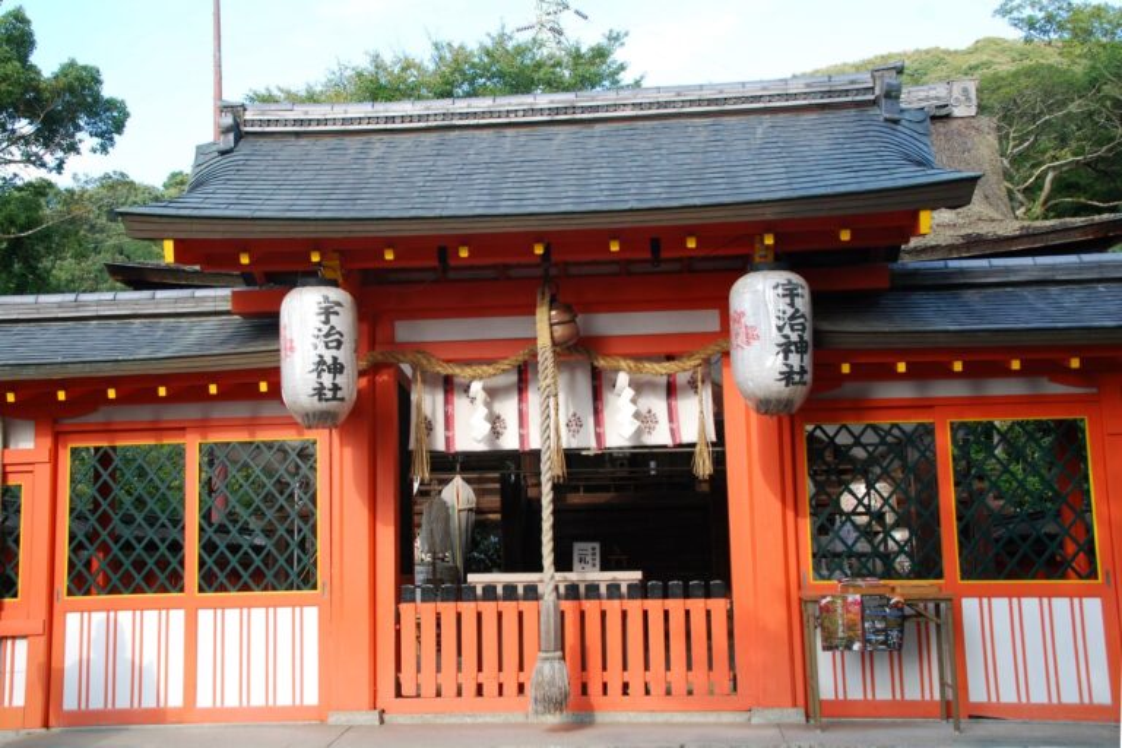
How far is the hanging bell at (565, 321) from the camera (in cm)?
757.0
